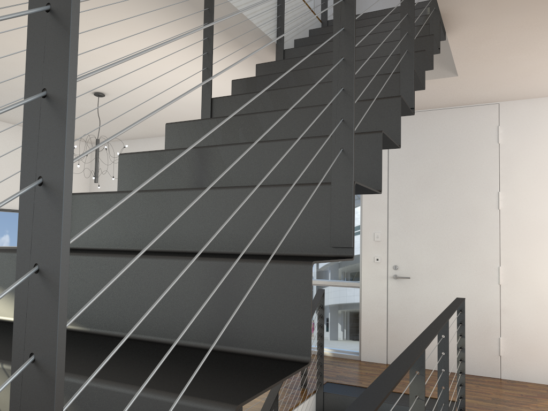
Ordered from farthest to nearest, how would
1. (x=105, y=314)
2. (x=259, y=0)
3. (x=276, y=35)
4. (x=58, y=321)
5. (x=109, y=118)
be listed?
(x=109, y=118) → (x=276, y=35) → (x=259, y=0) → (x=105, y=314) → (x=58, y=321)

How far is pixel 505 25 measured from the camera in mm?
2513

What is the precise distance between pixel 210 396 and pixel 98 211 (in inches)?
34.8

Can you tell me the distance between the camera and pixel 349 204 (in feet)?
3.32

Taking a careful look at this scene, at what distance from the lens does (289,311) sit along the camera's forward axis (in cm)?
81

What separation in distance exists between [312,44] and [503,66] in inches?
49.5

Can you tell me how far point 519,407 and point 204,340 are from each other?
2943mm

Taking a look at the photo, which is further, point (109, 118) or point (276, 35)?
point (109, 118)

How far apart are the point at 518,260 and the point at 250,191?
327 cm

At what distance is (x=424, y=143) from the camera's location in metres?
4.07

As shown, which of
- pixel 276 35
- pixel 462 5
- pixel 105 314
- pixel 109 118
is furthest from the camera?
pixel 109 118

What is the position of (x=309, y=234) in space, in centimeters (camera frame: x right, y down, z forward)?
(8, 4, 106)

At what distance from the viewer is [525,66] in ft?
10.0

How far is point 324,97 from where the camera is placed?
1856mm

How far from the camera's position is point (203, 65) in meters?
2.11

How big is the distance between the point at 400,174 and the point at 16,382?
4.03 metres

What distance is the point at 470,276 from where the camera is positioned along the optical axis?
12.6 feet

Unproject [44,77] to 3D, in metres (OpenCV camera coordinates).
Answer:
(-0.18, -0.11, 0.37)

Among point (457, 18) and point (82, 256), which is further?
point (457, 18)

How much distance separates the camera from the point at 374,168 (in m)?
1.25

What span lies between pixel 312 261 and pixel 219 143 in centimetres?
106

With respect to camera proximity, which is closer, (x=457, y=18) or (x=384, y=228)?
(x=457, y=18)

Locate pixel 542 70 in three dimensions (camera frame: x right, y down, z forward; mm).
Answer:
(1771, -974, 3131)
